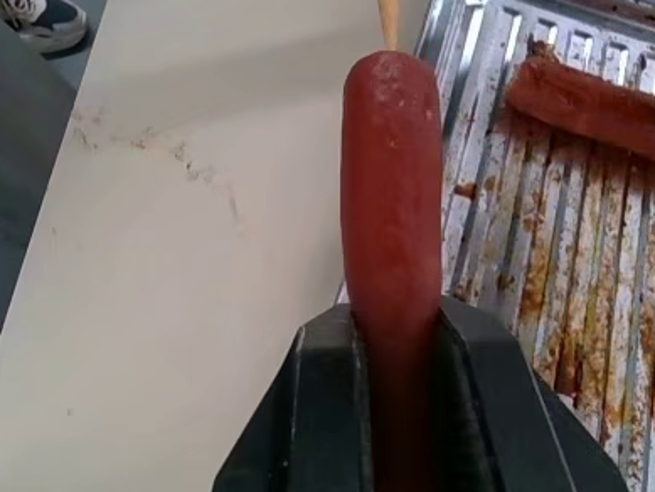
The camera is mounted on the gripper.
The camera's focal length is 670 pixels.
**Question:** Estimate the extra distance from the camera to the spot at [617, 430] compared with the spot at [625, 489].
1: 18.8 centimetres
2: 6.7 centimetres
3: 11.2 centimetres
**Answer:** 3

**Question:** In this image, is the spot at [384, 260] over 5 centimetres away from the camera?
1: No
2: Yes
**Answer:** 2

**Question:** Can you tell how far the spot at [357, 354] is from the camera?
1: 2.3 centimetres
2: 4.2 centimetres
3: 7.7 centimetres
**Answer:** 3

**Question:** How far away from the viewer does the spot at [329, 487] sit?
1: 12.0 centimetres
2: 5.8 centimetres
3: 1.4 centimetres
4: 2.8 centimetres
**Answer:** 2

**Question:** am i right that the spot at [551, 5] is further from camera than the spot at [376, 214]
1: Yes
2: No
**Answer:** 1

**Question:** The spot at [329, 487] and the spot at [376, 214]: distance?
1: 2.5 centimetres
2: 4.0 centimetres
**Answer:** 2

